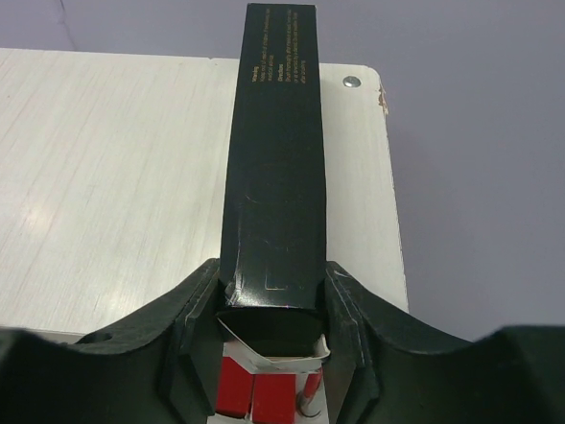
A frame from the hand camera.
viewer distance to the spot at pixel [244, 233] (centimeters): 12.6
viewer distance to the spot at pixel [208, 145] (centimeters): 21.9
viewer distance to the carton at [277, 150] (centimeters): 14.7
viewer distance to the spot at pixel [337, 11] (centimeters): 40.6
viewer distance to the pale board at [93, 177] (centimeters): 20.3
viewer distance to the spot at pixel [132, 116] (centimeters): 23.2
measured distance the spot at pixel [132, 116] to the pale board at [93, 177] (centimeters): 5.1
